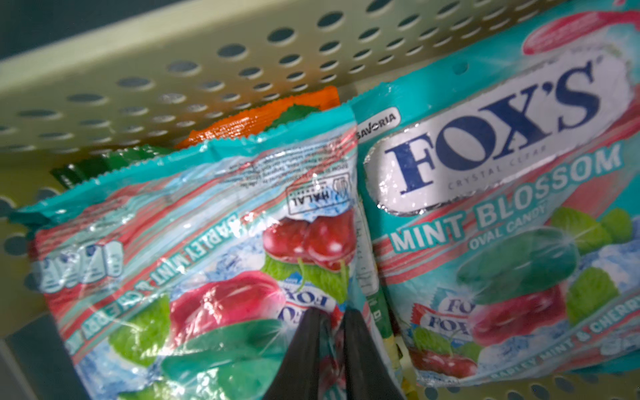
**Relative to my gripper, is the teal bag at (208, 260) on the left or the right? Reply in plain English.**
Relative to the gripper, the teal bag at (208, 260) is on the left.

**In the gripper's camera frame: up or down to point at the teal bag at (208, 260)? Reply in plain English.**
To point right at the teal bag at (208, 260), the image-frame shift for the gripper is up.

